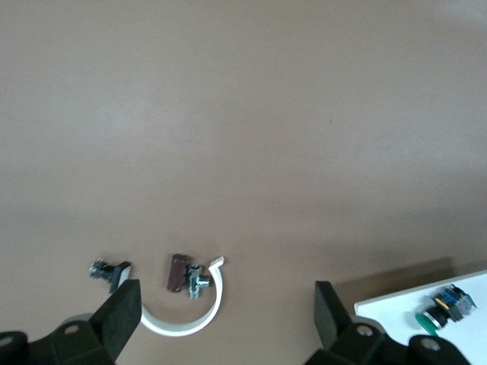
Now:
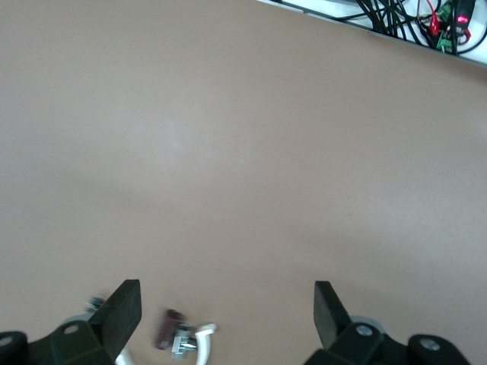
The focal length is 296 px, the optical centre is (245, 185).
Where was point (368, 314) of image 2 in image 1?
[365, 214]
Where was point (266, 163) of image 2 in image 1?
[242, 87]
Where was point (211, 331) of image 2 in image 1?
[222, 262]
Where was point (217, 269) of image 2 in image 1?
[214, 204]
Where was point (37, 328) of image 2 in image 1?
[44, 304]
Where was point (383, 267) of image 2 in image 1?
[371, 167]
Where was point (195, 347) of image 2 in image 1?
[208, 282]
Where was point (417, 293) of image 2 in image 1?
[406, 185]
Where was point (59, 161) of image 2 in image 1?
[20, 128]
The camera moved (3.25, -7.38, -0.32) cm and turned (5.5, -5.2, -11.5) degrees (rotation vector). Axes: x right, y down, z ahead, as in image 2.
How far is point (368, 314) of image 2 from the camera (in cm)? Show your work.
Match in image 1: (365, 214)
Lens distortion: small
With the camera's turn undone = (365, 214) rotated by (-5.5, 5.2, 11.5) degrees = (388, 272)
Disparity in y = 272 - 314 = -42 px
Pixels from centre = 272 - 185 = 87 px
Depth = (focal length · move down - pixels from centre · move ahead) / disparity = (296 · (-7.38) - 87 · (-0.32)) / (-42) = (-2184.48 - (-27.84)) / (-42) = -2156.64 / (-42) = 51.3 cm
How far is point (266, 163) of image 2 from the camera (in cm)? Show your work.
Match in image 1: (242, 87)
Lens distortion: small
With the camera's turn undone = (242, 87) rotated by (-5.5, 5.2, 11.5) degrees = (285, 121)
Disparity in y = 121 - 163 = -42 px
Pixels from centre = 121 - 185 = -64 px
Depth = (focal length · move down - pixels from centre · move ahead) / disparity = (296 · (-7.38) - (-64) · (-0.32)) / (-42) = (-2184.48 - 20.48) / (-42) = -2204.96 / (-42) = 52.5 cm
